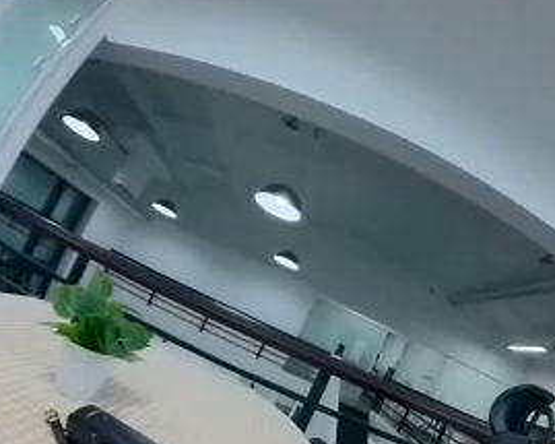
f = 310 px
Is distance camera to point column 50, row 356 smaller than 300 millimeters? no
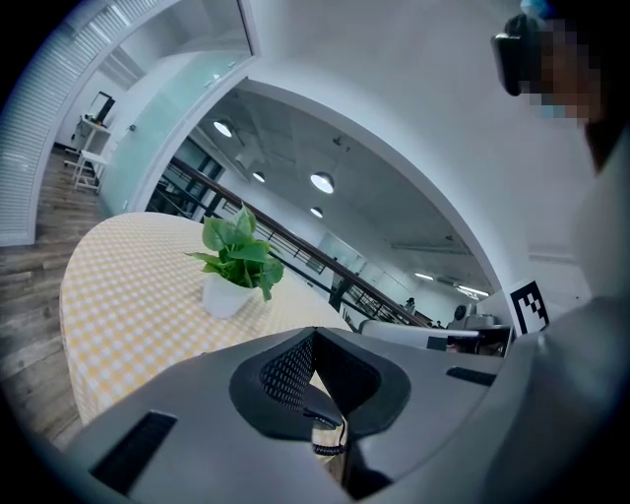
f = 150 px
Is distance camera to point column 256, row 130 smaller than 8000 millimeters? yes
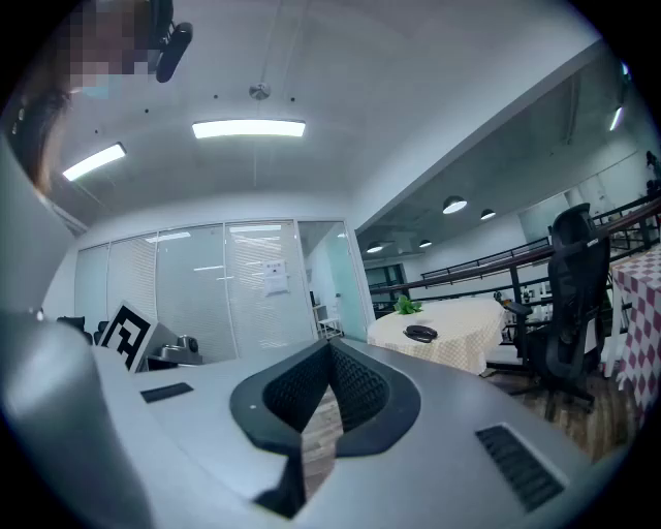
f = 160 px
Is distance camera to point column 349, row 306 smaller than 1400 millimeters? no
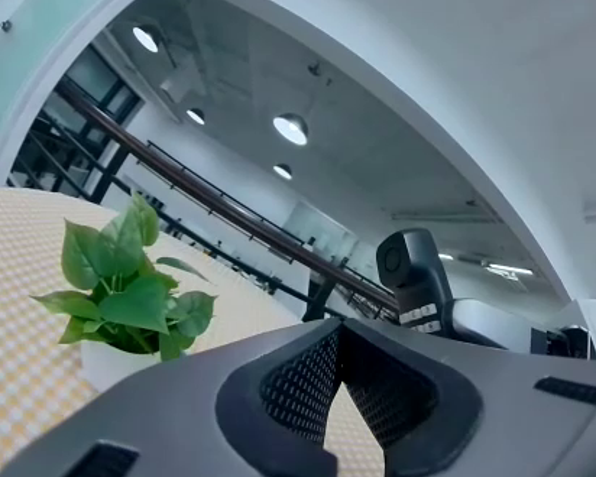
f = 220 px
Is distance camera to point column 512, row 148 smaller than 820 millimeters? no
